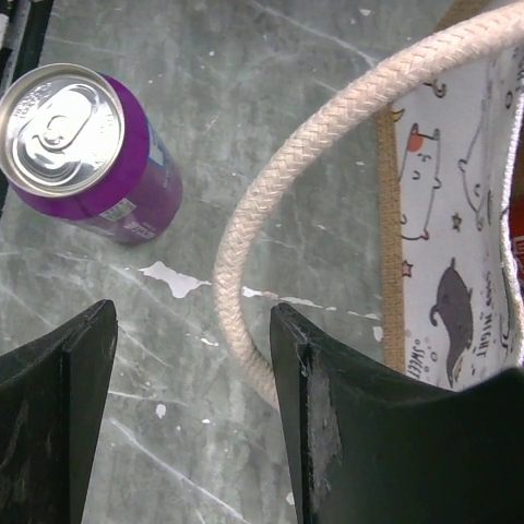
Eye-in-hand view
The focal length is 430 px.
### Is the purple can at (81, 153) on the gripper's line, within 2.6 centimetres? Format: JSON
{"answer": false}

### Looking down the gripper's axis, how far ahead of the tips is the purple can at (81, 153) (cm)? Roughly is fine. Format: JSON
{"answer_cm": 5}

